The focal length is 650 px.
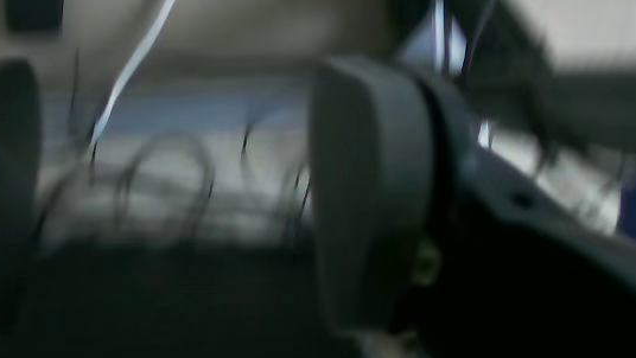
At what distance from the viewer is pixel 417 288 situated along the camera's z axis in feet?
0.31

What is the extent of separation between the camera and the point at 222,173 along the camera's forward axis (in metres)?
0.83

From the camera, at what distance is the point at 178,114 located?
2.680 ft

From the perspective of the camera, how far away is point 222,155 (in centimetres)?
82.9

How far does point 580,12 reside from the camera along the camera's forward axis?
870 millimetres

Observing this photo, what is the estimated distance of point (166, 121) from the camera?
81.9 cm

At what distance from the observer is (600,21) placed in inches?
34.37

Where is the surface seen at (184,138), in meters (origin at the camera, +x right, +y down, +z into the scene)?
(-0.175, -0.053, 0.823)

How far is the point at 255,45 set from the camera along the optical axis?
0.81 metres

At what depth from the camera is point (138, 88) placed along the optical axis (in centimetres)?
80.9
